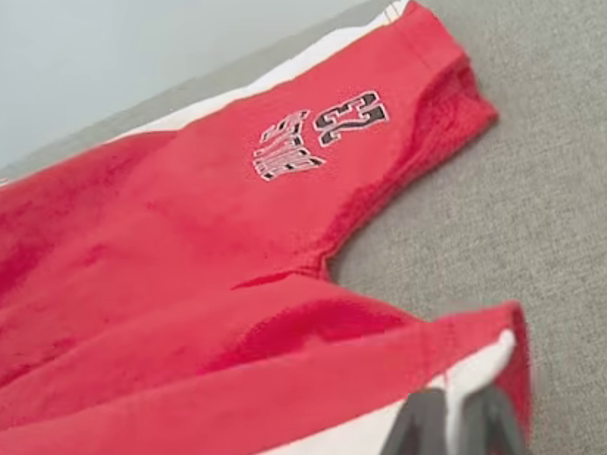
### Depth of the point at (33, 5) from the viewer? (in cm)
71.0 cm.

### Depth check: which is nearer the camera, the point at (425, 130) or the point at (180, 429)?
The point at (180, 429).

### Quick one: the point at (585, 451) nearer the lens than the point at (447, 276)? Answer yes or no.
Yes.

